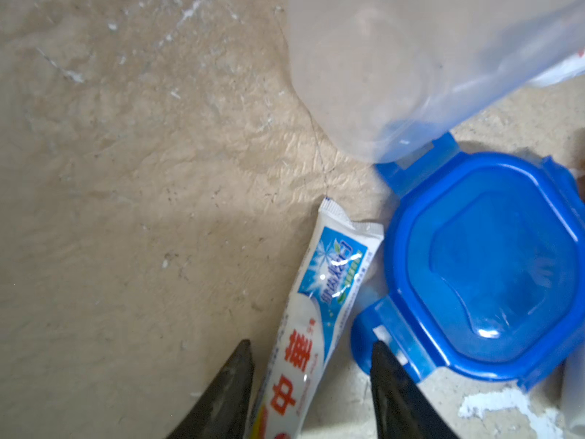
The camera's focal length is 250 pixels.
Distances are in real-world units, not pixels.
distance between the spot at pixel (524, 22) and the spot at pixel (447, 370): 15.8 centimeters.
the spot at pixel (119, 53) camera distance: 10.1 centimeters.
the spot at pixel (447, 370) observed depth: 10.5 centimeters.
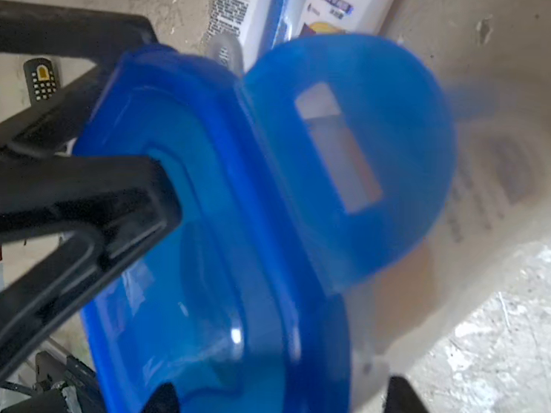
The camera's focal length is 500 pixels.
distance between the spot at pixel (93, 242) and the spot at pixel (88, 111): 5.4 centimeters.
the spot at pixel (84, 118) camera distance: 12.6 centimeters.
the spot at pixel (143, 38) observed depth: 11.5 centimeters.
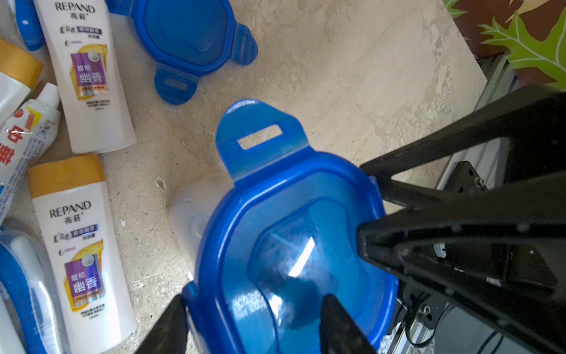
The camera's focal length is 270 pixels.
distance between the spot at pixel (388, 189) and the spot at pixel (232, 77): 16.5 centimeters.
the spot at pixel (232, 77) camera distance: 24.0 centimeters.
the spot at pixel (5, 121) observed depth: 14.7 centimeters.
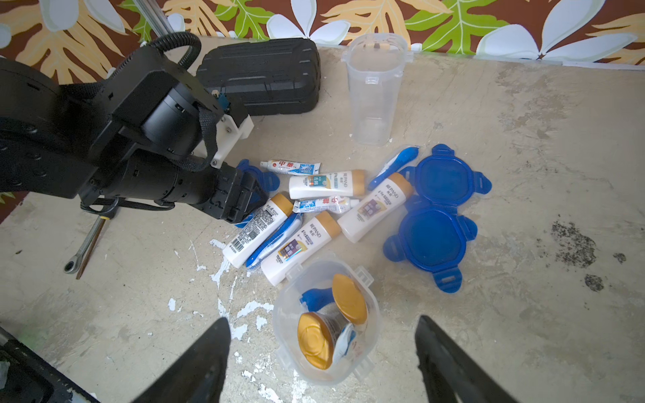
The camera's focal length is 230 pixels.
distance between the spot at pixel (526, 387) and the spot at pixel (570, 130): 35.9 centimeters.
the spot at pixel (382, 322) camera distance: 28.5 centimeters.
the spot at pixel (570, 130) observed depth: 35.9 centimeters.
